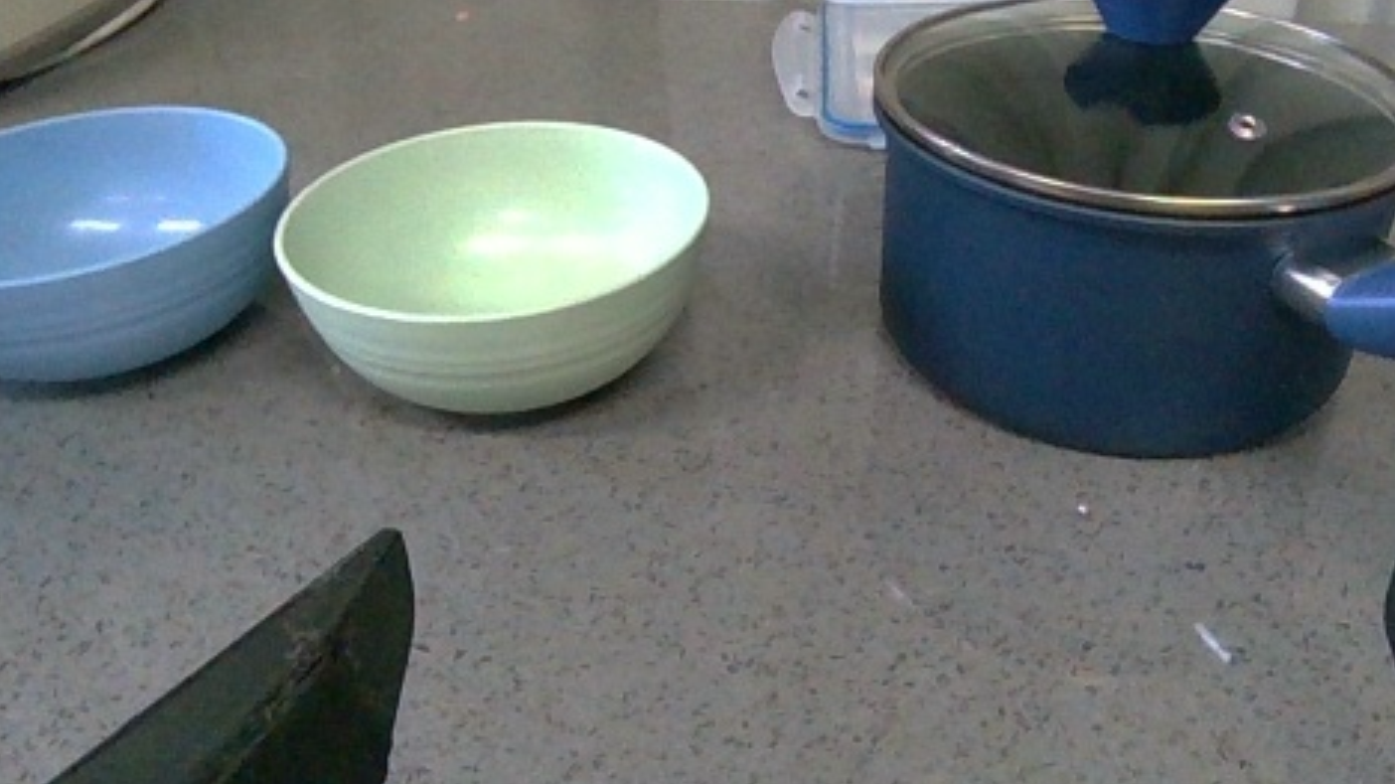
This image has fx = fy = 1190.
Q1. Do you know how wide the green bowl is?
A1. About 4.8 inches

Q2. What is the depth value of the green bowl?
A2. About 16.7 inches

